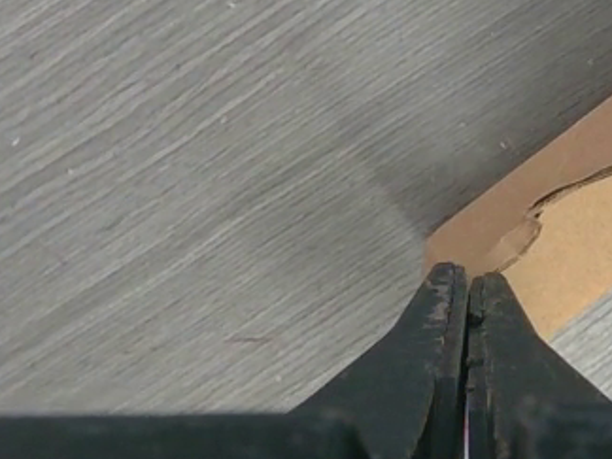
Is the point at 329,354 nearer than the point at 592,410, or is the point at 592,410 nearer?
the point at 592,410

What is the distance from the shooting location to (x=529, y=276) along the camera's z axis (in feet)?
0.537

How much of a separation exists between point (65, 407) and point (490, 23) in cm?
21.0

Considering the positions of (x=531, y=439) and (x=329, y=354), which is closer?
(x=531, y=439)

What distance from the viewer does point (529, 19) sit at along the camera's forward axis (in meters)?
0.295

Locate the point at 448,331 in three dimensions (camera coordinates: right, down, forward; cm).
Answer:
(1.9, 1.3, 10.7)

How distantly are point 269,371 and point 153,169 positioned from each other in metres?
0.085

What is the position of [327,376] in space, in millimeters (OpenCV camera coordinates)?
(10, 54, 309)

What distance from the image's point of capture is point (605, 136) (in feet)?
0.565

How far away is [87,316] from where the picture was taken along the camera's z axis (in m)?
0.320

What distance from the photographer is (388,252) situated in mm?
305

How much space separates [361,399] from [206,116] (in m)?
0.237

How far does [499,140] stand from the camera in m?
0.298

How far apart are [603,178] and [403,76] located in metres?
0.153

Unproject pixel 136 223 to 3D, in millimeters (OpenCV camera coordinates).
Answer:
(-59, -3, 317)

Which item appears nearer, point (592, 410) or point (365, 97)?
point (592, 410)

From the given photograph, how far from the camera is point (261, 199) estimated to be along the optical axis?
0.311m

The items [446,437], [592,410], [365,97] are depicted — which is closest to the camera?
[592,410]

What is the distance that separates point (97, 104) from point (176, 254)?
6.2 cm

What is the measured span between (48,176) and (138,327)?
0.064m

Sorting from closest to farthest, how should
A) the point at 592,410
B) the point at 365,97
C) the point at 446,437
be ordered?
the point at 592,410 → the point at 446,437 → the point at 365,97

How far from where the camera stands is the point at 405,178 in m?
0.303

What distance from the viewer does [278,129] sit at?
309 mm
